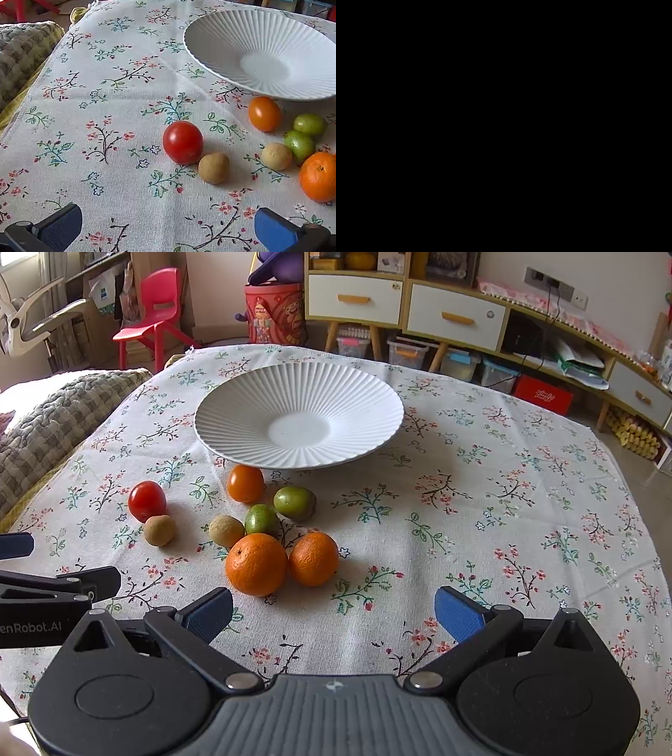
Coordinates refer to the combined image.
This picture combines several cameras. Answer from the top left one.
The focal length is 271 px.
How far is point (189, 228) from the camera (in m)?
0.19
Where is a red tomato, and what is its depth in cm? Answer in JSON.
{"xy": [182, 142], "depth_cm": 21.4}
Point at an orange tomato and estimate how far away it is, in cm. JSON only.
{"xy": [264, 113], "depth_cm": 24.2}
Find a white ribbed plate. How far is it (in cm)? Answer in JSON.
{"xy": [227, 42], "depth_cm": 33.0}
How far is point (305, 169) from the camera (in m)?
0.20
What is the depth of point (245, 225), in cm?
19.2
